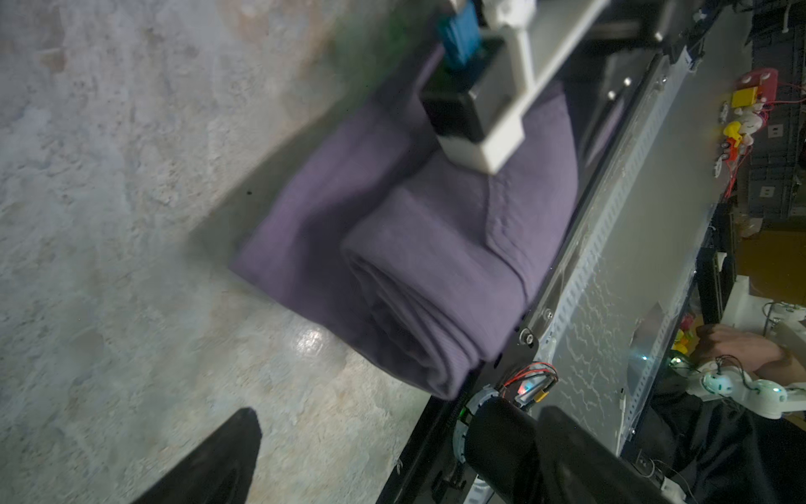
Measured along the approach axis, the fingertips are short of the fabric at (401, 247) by 5 cm.
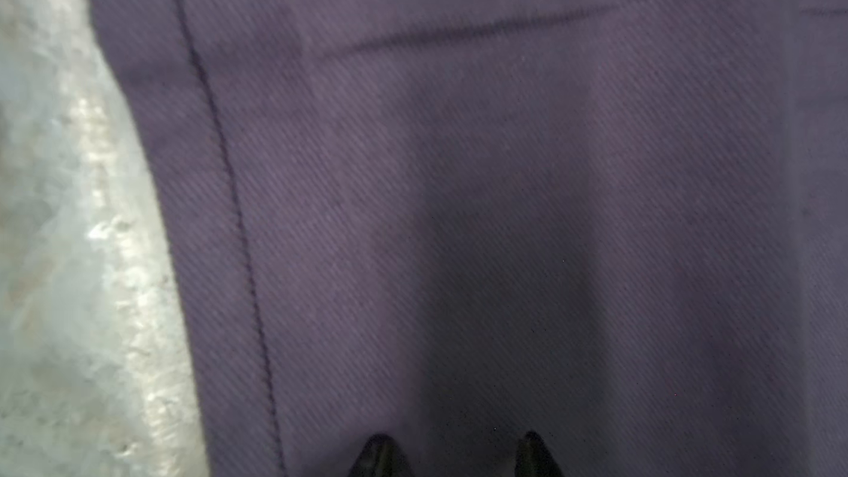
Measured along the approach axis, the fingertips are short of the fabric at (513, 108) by 3 cm.
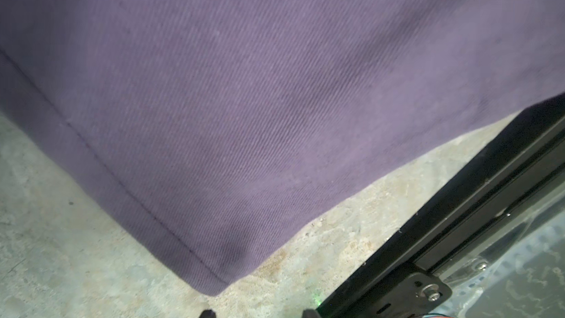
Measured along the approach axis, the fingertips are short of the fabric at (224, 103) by 4 cm.
